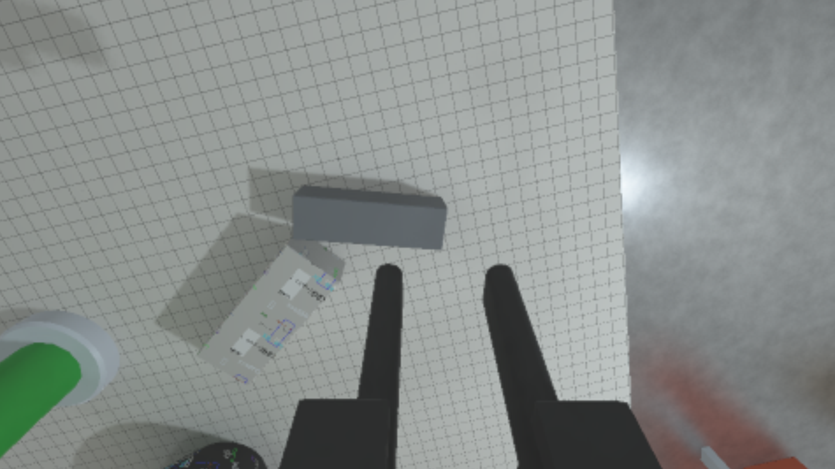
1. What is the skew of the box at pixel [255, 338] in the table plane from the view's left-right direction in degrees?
Approx. 49 degrees
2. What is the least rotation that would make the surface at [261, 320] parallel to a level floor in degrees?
Approx. 0 degrees
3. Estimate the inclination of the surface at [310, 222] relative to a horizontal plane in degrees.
Approx. 0 degrees
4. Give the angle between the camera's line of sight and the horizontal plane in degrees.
Approx. 69 degrees
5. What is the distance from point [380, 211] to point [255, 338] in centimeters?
Approx. 15 cm
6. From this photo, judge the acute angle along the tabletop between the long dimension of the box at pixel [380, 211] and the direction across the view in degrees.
Approx. 6 degrees
